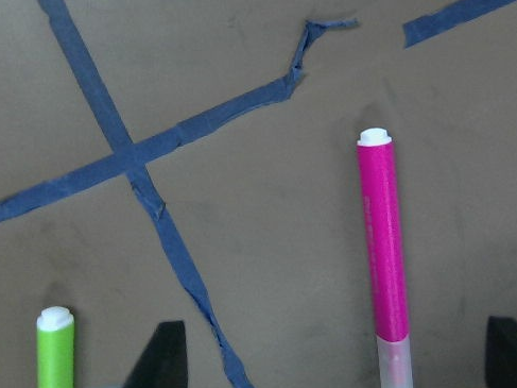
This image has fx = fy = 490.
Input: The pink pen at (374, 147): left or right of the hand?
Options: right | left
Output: right
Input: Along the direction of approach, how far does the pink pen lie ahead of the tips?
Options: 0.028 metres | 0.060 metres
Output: 0.060 metres
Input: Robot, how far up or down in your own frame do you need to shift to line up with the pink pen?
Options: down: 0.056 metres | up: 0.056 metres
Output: up: 0.056 metres
